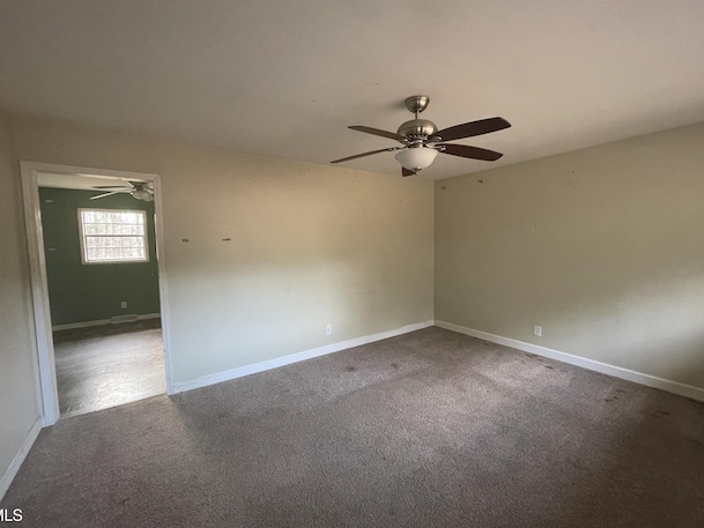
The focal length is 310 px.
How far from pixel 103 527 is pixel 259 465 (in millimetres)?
787

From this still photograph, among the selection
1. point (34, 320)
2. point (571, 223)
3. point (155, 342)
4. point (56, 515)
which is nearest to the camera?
point (56, 515)

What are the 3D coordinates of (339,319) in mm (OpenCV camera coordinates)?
(-165, 720, 4047)

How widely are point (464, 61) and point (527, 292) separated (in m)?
3.09

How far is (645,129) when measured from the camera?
9.00 ft

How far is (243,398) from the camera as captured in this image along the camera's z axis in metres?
2.85

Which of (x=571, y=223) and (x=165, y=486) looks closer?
(x=165, y=486)

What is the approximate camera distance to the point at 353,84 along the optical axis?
183cm

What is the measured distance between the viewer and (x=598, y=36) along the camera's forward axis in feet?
4.69

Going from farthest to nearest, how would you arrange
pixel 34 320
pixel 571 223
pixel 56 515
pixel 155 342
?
pixel 155 342 → pixel 571 223 → pixel 34 320 → pixel 56 515

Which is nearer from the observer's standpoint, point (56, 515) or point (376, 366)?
point (56, 515)

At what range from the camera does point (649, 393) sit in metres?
2.84

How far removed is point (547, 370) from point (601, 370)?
53 centimetres

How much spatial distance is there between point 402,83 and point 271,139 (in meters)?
1.42

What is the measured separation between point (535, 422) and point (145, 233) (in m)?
6.50

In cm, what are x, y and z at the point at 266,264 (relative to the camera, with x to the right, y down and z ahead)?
(-94, 0, 342)

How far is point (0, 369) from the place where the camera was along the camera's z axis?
1870mm

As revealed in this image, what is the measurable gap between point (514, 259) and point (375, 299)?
1.88 m

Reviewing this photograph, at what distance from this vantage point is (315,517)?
162 centimetres

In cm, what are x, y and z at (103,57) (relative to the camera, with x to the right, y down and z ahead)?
(-122, -101, 152)

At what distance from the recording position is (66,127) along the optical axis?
94.9 inches

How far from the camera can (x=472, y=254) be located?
445 cm

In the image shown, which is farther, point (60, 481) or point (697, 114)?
point (697, 114)
